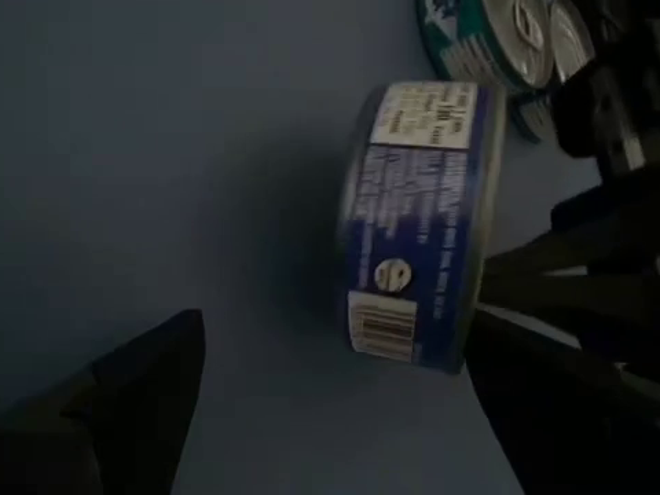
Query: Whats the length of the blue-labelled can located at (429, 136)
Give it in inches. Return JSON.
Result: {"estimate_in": 2.9}
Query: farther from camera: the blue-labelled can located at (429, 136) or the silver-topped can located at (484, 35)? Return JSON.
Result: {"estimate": "silver-topped can"}
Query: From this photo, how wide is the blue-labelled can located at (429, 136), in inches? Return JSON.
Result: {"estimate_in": 1.3}
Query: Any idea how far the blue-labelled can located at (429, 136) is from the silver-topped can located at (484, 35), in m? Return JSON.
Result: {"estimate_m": 0.148}
